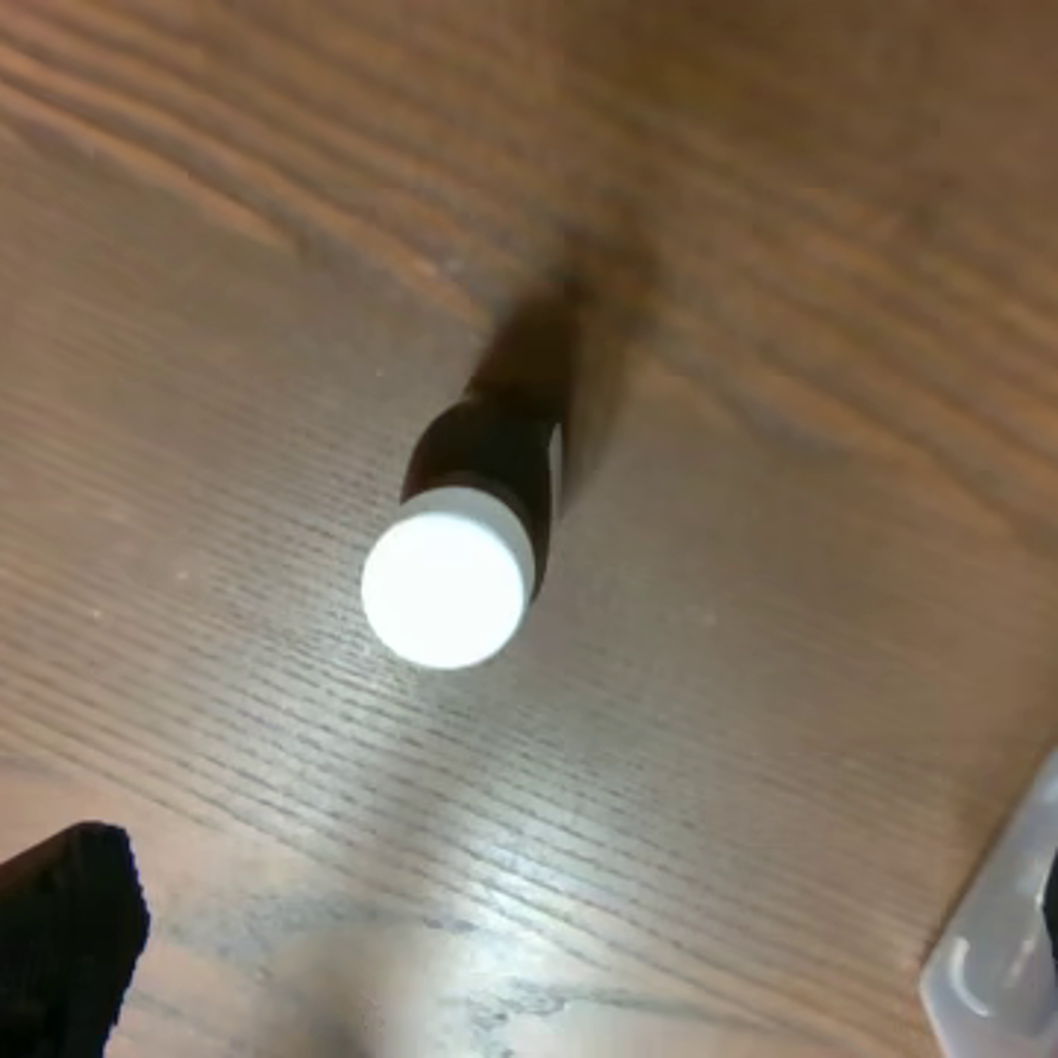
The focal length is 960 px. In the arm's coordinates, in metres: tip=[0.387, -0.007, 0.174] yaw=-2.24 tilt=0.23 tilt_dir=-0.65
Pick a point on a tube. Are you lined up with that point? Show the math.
Tube: at (456, 565)
Where the gripper would land: (572, 503)
Gap right in the picture ≈ -0.019 m
Gap up in the picture ≈ 0.012 m, ignoring height (the point only appears below the landing spot because of the viewpoint)
Picture right, in the arm's axes = (cos(yaw), sin(yaw)) = (cos(-2.24), sin(-2.24)) = (-0.620, -0.784)
Picture up, in the arm's axes = (-sin(yaw), cos(yaw)) = (0.784, -0.620)
Move = gap right * picture right + gap up * picture up = -0.019 * (-0.620, -0.784) + 0.012 * (0.784, -0.620) = (0.021, 0.007) m
Goal = tip + move = (0.387, -0.007) + (0.021, 0.007) = (0.408, 0.000) m
Length of the move = sqrt(0.021^2 + 0.007^2) = 0.022 m
Lined up (within 0.02 m)? 0.022 >= 0.02, so no
